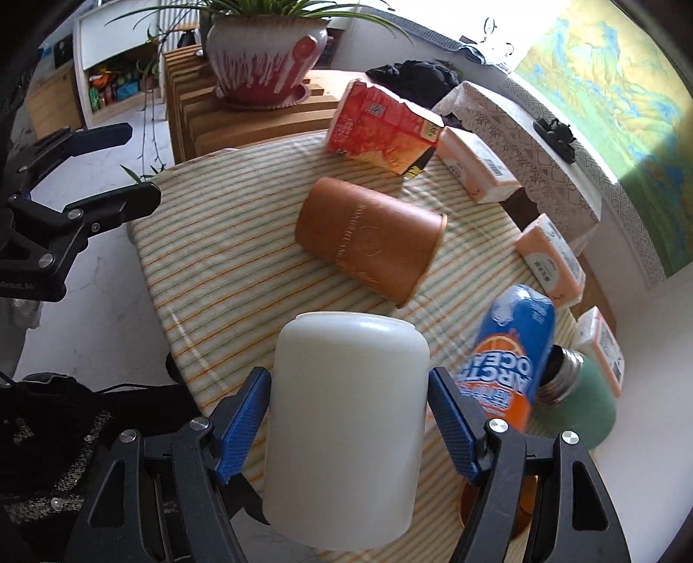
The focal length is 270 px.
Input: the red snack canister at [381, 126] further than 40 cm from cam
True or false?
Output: false
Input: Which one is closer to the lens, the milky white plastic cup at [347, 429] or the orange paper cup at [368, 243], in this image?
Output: the milky white plastic cup
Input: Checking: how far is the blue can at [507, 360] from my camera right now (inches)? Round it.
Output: 6 in
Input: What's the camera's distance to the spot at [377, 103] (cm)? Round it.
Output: 19 cm
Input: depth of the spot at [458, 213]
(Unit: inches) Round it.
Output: 11 in
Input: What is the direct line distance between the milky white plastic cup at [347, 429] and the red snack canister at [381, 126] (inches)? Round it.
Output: 9 in
